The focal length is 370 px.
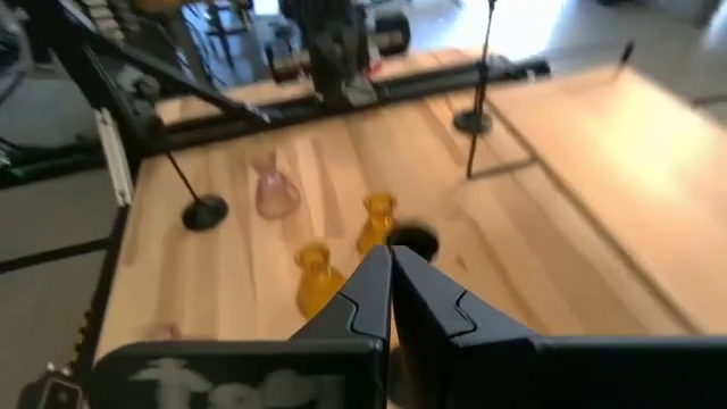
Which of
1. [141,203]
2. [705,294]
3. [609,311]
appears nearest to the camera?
[705,294]

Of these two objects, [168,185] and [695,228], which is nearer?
[695,228]

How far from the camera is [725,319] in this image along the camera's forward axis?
249mm

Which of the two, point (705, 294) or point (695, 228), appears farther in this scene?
point (695, 228)

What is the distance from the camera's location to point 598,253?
45.7 centimetres

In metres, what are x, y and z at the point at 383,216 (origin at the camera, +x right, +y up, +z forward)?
(0.024, -0.017, 0.433)

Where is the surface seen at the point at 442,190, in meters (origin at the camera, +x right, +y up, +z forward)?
(0.119, 0.017, 0.554)

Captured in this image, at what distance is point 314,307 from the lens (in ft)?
1.375

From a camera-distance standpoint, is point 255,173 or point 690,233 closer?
point 690,233

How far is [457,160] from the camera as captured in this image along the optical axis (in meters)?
0.597

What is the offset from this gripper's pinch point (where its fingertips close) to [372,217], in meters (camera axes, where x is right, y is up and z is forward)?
(0.000, 0.000, 0.330)

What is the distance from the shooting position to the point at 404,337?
0.088 m

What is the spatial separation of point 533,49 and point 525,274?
2597 millimetres

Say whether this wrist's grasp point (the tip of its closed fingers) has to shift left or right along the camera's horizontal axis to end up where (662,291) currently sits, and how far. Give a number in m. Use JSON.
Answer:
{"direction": "right", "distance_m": 0.210}

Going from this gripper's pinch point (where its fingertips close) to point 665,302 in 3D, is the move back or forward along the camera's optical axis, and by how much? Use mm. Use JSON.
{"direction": "forward", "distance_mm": 158}

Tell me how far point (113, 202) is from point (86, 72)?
209mm

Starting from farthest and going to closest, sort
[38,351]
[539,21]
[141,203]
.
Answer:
[539,21] → [38,351] → [141,203]

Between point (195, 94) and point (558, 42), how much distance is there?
2.768 meters

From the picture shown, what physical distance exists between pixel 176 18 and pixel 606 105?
160.6cm

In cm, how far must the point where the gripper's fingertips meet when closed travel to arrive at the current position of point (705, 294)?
28.5

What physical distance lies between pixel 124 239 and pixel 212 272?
0.166 m

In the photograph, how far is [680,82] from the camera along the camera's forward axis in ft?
6.997

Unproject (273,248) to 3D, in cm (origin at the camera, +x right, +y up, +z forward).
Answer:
(-12.3, -6.4, 50.7)

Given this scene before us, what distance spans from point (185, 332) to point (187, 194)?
243 millimetres

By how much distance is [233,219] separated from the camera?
55.0 centimetres

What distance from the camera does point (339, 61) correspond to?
1.587ft

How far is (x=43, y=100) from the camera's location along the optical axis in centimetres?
251.6
